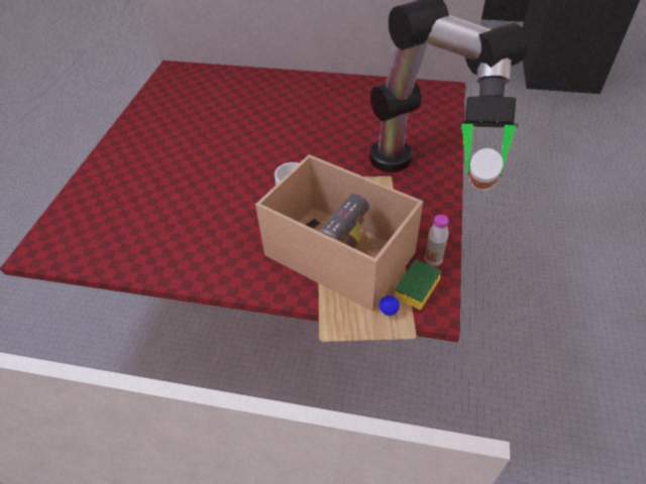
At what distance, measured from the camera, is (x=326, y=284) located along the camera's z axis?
3.765ft

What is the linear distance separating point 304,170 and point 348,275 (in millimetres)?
293

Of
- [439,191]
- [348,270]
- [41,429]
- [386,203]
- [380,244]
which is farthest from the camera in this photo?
[439,191]

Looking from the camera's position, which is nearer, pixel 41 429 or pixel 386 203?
pixel 41 429

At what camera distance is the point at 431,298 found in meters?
1.126

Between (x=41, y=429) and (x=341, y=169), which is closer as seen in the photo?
(x=41, y=429)

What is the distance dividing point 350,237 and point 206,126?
2.351ft

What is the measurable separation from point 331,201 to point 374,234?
13.5 centimetres

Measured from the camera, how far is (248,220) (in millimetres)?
1308

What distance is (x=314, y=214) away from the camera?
1308mm

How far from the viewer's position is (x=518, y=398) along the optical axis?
1.723 metres

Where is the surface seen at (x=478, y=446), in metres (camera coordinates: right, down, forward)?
(0.184, 0.241, 0.599)

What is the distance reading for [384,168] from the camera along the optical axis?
4.608ft

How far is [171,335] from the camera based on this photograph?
1.935 meters

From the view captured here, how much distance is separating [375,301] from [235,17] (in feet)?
3.730

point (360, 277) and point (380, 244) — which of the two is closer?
point (360, 277)

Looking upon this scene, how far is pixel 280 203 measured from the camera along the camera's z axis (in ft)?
3.845

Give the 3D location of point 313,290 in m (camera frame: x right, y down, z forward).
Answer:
(-0.022, 0.111, 1.152)

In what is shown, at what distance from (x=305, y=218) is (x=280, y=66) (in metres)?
0.758

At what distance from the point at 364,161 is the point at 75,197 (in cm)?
80.6

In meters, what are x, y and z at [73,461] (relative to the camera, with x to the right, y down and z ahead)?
(-0.496, 0.436, 1.010)

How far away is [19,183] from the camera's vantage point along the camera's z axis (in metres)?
2.557

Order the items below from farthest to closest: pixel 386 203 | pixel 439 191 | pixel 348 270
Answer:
pixel 439 191 > pixel 386 203 > pixel 348 270
